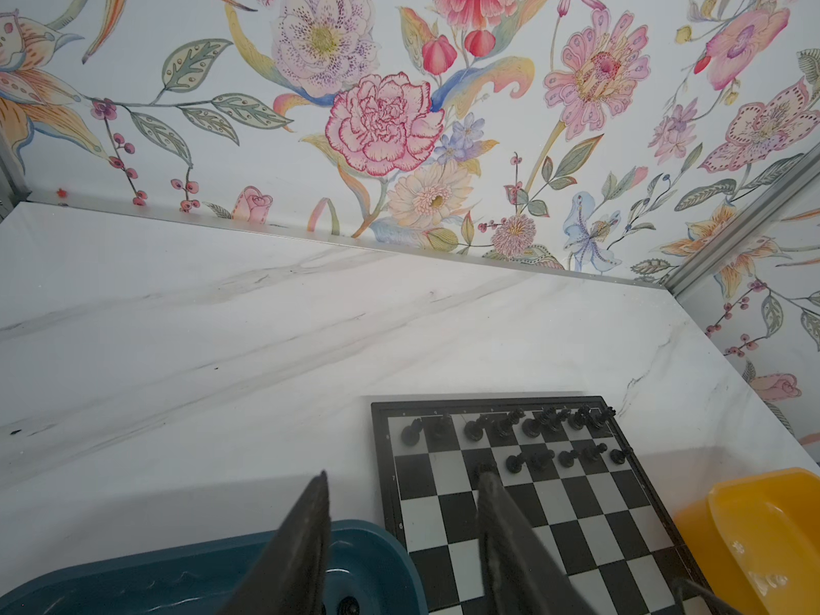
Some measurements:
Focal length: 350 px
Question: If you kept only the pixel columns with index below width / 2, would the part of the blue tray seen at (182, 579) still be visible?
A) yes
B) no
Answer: A

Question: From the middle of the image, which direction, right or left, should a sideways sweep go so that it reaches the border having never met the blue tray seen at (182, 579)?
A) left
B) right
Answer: B

